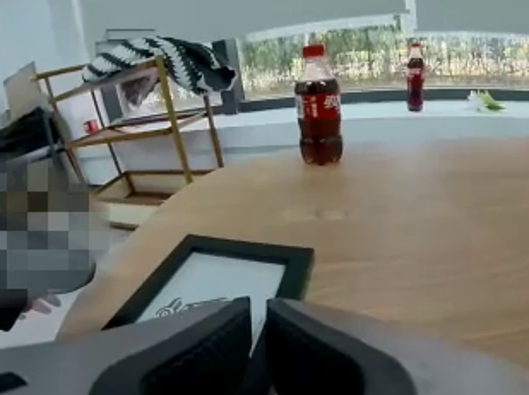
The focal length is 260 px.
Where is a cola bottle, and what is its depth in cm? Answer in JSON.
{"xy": [317, 86], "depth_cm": 31.3}
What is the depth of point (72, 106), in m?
1.41
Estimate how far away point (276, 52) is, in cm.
120.9
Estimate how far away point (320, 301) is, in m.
0.16
